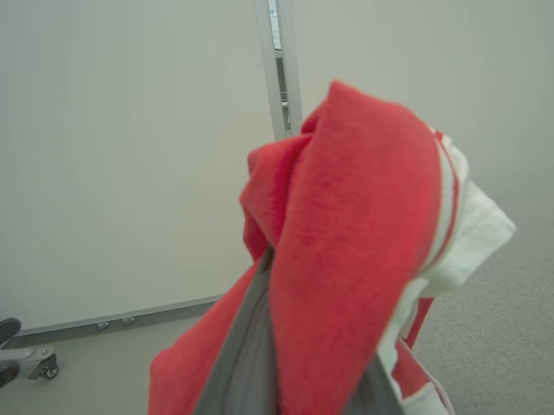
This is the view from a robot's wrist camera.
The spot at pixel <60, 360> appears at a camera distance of 84.8 centimeters.
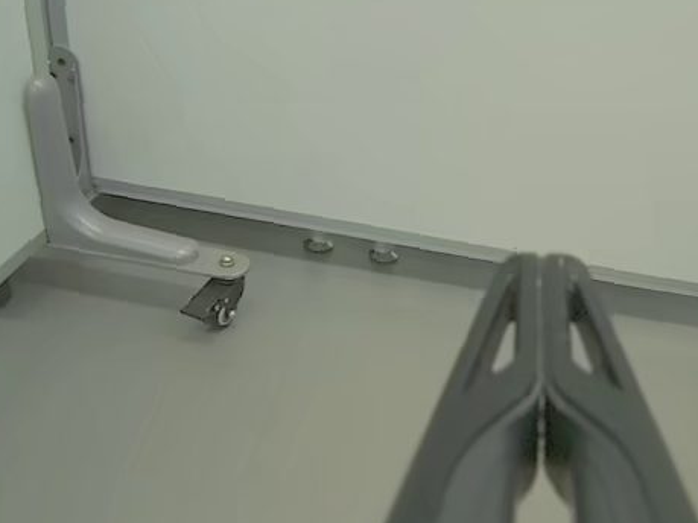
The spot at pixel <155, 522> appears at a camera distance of 68.0 centimeters.
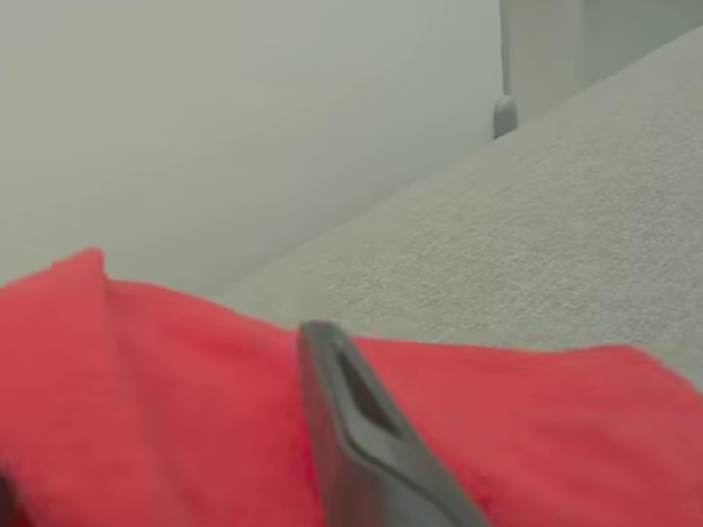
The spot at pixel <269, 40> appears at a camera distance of 74.1 centimeters.
